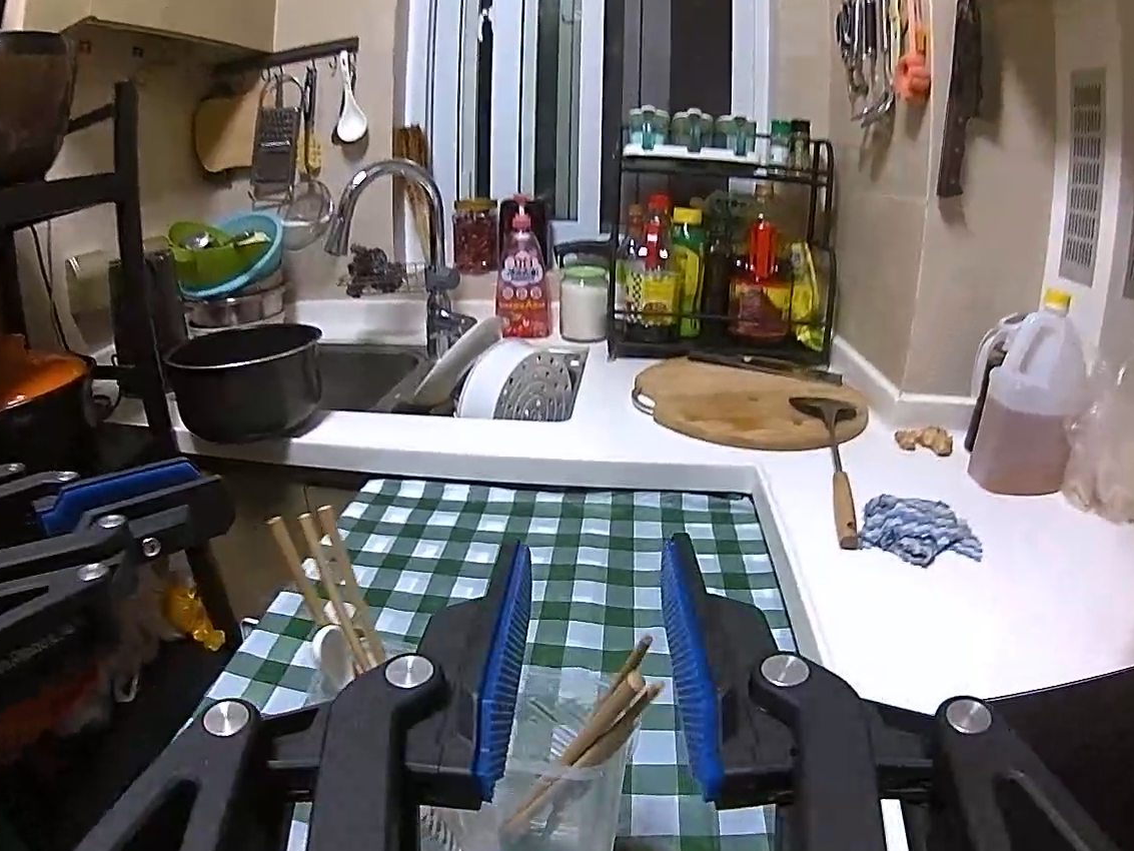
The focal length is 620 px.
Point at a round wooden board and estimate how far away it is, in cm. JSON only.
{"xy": [719, 404], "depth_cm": 83.3}
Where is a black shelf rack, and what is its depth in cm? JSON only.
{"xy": [669, 169], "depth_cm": 104.1}
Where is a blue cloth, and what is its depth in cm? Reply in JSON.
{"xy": [919, 531], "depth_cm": 51.8}
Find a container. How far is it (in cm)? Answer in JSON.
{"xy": [1041, 381], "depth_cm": 57.9}
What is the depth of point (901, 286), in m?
0.774
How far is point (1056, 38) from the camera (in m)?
0.560
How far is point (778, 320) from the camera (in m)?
1.056
